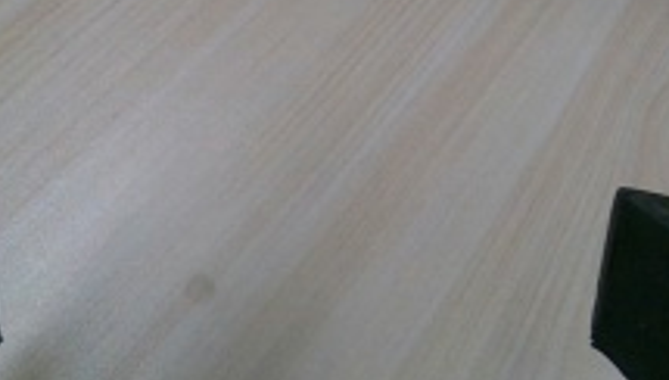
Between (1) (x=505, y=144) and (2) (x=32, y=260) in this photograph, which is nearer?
(2) (x=32, y=260)

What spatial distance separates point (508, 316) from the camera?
0.159m

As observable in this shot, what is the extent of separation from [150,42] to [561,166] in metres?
0.108

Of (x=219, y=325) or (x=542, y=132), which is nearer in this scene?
(x=219, y=325)

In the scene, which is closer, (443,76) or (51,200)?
(51,200)

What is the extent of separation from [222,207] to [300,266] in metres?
0.021

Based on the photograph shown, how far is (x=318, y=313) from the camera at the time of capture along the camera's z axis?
5.66 inches

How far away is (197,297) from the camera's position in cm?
13.6

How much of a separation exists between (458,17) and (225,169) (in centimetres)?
8.4

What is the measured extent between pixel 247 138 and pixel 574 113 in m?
0.091

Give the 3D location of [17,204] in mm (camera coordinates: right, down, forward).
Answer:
(-65, 3, 130)

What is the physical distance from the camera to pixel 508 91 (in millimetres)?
187

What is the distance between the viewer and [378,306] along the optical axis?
149mm

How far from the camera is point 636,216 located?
9.2 cm

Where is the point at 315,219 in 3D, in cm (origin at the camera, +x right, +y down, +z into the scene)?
(-0.5, 0.7, 15.2)

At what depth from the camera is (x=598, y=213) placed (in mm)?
180

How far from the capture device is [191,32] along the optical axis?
0.161 m

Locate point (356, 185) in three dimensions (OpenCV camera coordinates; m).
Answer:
(0.004, -0.001, 0.159)

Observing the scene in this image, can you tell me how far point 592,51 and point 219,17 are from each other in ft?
0.353

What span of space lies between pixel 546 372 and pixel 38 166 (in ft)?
0.388

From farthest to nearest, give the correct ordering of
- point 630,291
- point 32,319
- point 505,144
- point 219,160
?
point 505,144 → point 219,160 → point 32,319 → point 630,291

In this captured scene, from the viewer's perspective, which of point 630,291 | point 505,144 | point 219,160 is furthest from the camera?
point 505,144

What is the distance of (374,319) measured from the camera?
0.485 ft
